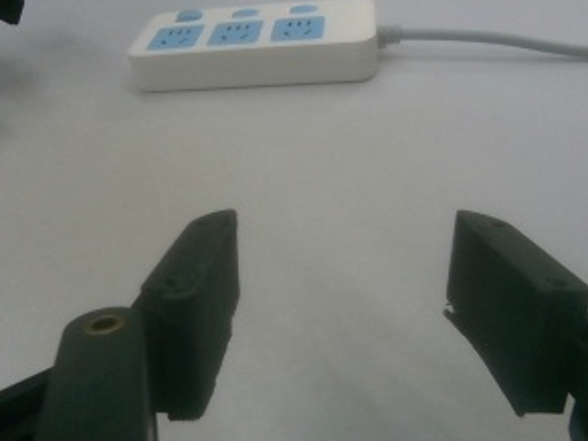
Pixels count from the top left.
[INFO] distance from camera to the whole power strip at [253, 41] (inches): 11.0
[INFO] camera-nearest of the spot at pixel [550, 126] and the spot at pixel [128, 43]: spot at pixel [550, 126]
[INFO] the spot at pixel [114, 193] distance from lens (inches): 9.4
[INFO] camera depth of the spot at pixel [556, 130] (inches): 9.3
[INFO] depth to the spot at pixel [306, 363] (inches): 6.5
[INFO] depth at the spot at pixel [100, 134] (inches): 10.9
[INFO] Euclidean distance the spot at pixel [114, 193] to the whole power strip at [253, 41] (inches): 5.1
